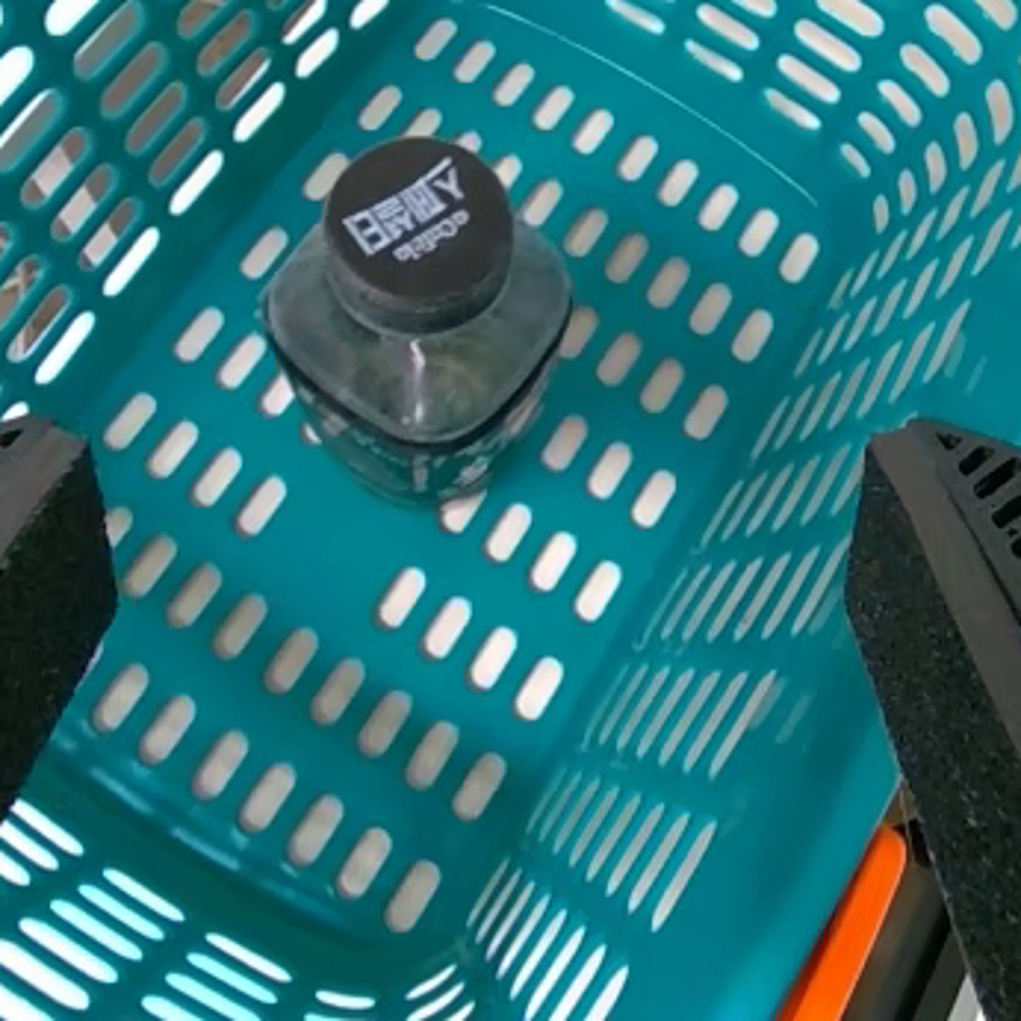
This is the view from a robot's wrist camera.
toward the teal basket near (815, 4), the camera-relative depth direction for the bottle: farther
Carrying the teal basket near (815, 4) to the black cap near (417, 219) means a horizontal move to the left in the frame.
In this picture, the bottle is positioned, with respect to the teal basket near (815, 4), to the left.
